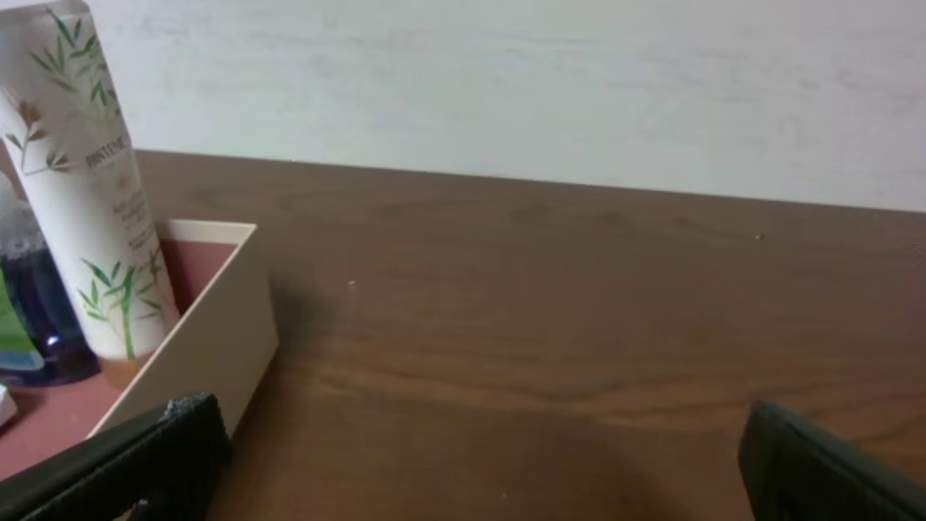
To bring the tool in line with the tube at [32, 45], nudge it left.
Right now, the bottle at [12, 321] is 0.318 m from the gripper tips.
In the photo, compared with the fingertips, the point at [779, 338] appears higher.
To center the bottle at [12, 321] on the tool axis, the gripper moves 0.253 m left and 0.088 m down.
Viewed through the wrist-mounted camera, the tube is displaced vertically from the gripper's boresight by 0.053 m up.
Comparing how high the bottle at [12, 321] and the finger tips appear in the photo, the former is higher.
